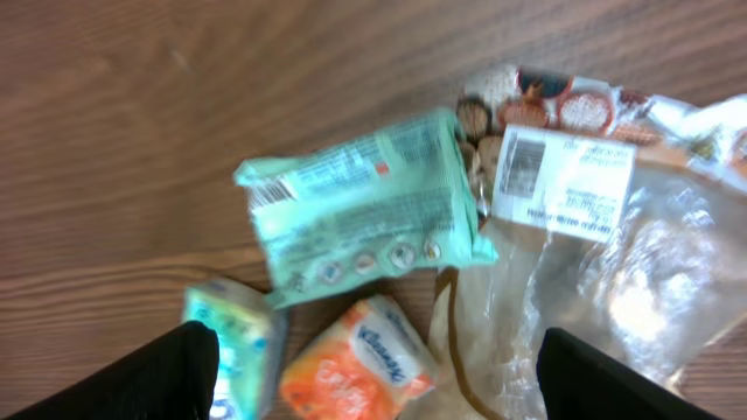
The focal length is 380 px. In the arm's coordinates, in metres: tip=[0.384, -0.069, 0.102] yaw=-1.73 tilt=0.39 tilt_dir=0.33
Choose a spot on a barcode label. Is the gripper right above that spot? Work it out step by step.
Barcode label: at (519, 174)
Going straight down, the gripper lands at: (406, 265)
Offset right in the image ≈ 0.047 m
Offset up in the image ≈ 0.043 m
Image right, in the arm's axes = (cos(yaw), sin(yaw)) = (cos(-1.73), sin(-1.73)) = (-0.159, -0.987)
Image up, in the arm's axes = (-sin(yaw), cos(yaw)) = (0.987, -0.159)
Move = offset right × image right + offset up × image up = 0.047 × (-0.159, -0.987) + 0.043 × (0.987, -0.159) = (0.035, -0.053) m
Target = tip + move = (0.384, -0.069) + (0.035, -0.053) = (0.419, -0.122) m
Distance to move = √(0.035² + (-0.053)²) = 0.064 m
Lined up (within 0.02 m)? 0.064 ≥ 0.02, so no
